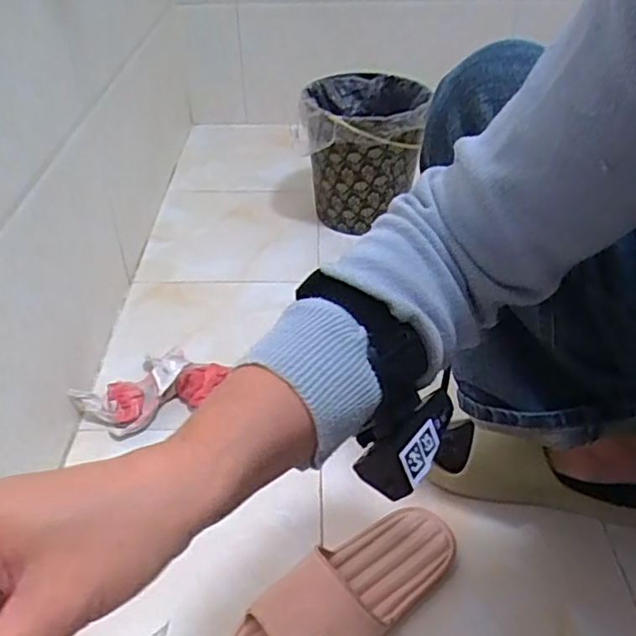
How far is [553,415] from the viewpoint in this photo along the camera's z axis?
1.816 ft

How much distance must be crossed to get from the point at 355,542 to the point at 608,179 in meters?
0.46

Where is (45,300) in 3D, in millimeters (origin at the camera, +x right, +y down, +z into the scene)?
(-314, -20, 697)

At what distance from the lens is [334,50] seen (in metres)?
1.42

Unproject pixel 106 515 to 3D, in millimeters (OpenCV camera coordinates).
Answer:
(-75, 70, 214)

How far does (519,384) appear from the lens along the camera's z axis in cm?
54.5

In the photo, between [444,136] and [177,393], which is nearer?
[444,136]

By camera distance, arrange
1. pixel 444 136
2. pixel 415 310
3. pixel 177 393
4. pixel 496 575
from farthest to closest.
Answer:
1. pixel 177 393
2. pixel 496 575
3. pixel 444 136
4. pixel 415 310

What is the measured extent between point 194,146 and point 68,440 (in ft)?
2.91

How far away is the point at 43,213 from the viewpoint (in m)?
0.70

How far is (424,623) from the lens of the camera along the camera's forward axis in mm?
565

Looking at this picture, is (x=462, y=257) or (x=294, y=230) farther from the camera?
(x=294, y=230)

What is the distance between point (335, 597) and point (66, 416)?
41.2 centimetres

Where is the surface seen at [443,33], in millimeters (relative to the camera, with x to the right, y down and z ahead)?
(290, -659, 1398)

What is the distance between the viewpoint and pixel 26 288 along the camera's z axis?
648mm

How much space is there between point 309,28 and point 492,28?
0.42 metres

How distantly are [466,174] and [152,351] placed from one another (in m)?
0.64

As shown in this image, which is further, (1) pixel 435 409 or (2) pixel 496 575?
(2) pixel 496 575

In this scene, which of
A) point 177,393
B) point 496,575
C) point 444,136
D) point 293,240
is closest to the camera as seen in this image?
point 444,136

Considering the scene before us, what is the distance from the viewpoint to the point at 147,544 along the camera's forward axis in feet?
0.72

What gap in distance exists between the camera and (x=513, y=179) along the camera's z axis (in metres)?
0.30

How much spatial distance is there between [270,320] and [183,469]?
68.8 centimetres

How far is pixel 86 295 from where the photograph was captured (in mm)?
834
